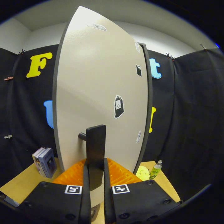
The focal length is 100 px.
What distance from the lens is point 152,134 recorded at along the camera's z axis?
1.016 meters

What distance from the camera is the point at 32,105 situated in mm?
697

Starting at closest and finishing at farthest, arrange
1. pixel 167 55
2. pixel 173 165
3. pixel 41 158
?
pixel 41 158 < pixel 173 165 < pixel 167 55

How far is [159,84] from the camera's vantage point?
95.8 cm

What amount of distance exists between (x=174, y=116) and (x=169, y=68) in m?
0.636

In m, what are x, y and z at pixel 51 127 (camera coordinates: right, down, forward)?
(-0.502, 0.151, 0.746)

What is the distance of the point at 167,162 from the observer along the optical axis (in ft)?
3.112

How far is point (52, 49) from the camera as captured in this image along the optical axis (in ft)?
2.197

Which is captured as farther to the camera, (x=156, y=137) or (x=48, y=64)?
(x=156, y=137)

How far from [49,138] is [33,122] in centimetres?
22.7

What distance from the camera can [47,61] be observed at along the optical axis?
2.230 ft

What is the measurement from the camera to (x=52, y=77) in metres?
0.710

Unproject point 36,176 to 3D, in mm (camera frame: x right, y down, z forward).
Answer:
(-526, 545, 430)

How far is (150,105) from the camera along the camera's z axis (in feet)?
1.260

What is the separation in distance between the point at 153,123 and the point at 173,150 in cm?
45.1

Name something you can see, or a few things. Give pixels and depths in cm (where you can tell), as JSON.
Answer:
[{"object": "small green bottle", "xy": [156, 169], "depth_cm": 54.6}, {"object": "shoe cabinet door", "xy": [97, 93]}, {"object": "wooden table", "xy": [26, 183]}]

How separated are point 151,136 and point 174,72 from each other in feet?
2.928

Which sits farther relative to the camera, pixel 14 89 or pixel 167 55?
pixel 167 55
